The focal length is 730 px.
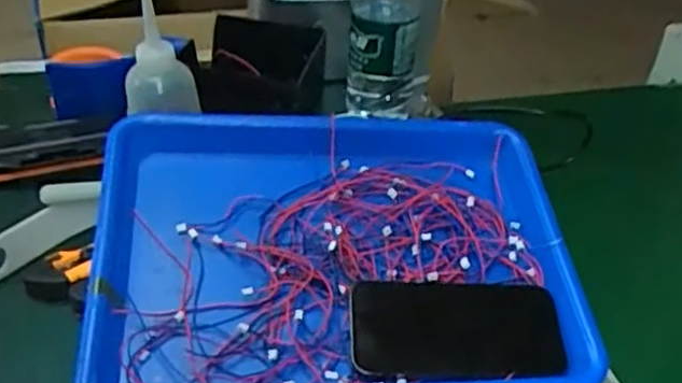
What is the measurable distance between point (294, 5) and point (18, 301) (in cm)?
37.4

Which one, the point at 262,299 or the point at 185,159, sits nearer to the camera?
the point at 262,299

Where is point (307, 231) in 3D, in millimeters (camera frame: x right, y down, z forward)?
(-24, 30, 537)

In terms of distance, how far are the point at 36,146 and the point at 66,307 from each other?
0.601 feet

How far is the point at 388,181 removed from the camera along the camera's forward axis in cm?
57.8

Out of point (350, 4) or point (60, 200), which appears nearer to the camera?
point (60, 200)

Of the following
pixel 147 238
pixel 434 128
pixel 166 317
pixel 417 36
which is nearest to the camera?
pixel 166 317

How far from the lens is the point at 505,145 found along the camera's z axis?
609 millimetres

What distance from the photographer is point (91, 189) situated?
0.564m

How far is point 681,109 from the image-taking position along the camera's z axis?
881 millimetres

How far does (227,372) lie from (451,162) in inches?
10.04

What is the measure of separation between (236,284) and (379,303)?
100 mm

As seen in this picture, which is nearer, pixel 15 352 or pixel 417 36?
pixel 15 352

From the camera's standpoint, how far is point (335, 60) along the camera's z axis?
0.786 m

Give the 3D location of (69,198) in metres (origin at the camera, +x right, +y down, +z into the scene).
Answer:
(-0.205, 0.006, 0.561)

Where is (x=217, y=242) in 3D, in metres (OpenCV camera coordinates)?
(-0.088, 0.037, 0.525)

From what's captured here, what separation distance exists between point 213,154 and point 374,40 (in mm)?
181

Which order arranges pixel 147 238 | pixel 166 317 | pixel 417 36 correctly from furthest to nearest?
pixel 417 36, pixel 147 238, pixel 166 317

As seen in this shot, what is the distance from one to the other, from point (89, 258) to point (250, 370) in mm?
157

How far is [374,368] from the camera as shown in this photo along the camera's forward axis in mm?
464

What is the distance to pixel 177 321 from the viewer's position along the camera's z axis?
1.592 ft

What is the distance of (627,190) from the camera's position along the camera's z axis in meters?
0.906

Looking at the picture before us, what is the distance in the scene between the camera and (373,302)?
0.495 meters
